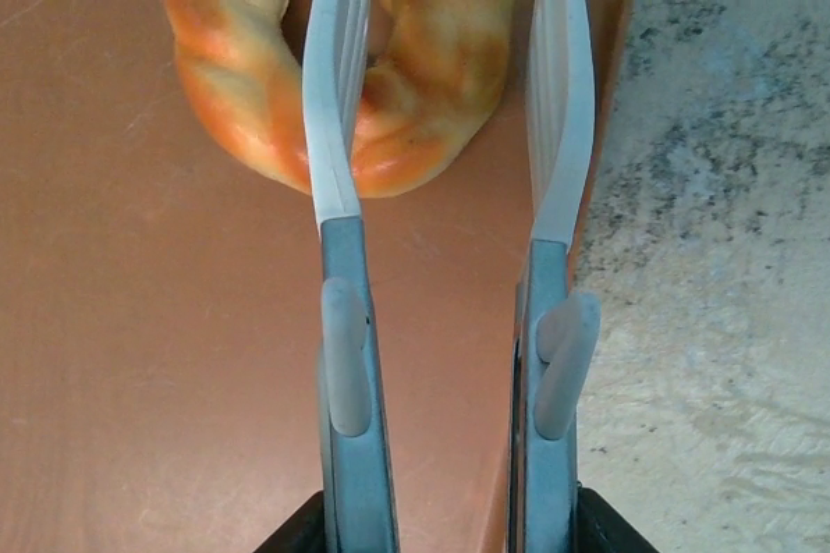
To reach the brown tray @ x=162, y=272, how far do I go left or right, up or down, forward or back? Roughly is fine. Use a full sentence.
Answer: Using the gripper's own axes, the move from the fingertips to the brown tray is 104 millimetres left, 2 millimetres up and 111 millimetres forward.
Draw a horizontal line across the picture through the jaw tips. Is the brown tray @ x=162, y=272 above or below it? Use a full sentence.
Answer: In the picture, the brown tray @ x=162, y=272 is above the jaw tips.
